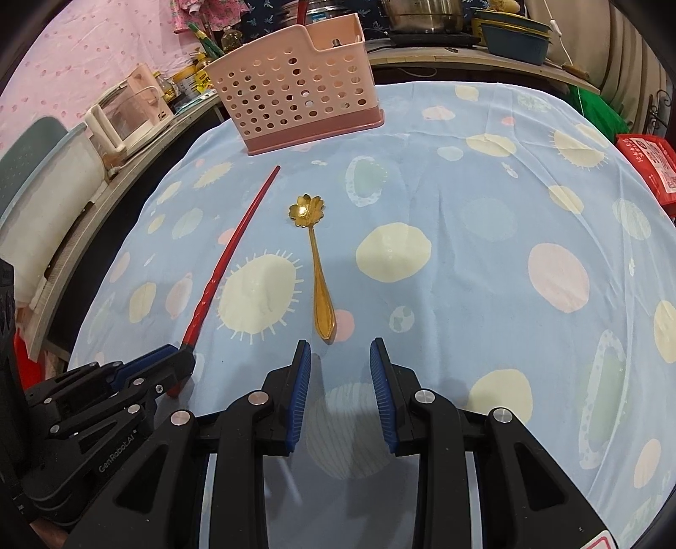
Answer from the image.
[request] is the spot at pixel (434, 402) further away than 3.5 centimetres from cam
Write 1 for yes and 0 for no.
[reply] 1
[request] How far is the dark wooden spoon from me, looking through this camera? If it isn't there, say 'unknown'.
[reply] unknown
[request] Give a pixel on the gold spoon, and its distance along the optical axis in cm. If it isn't there, say 'unknown'.
[reply] (319, 270), 16.6 centimetres
